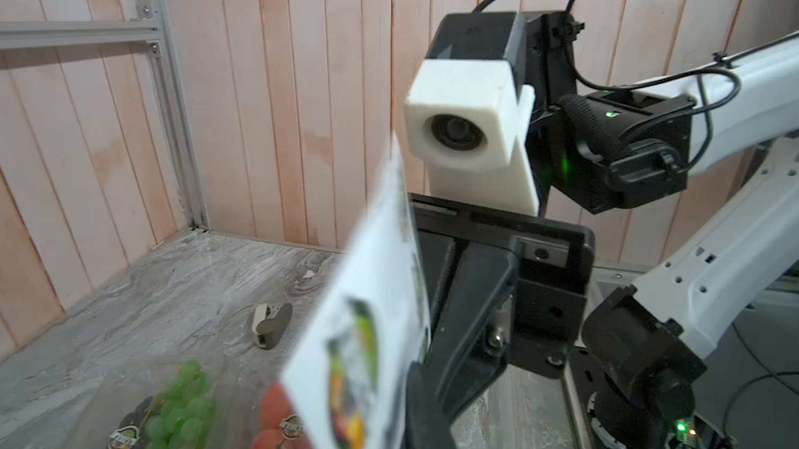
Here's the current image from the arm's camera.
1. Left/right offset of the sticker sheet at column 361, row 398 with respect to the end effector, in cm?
Left by 0.5 cm
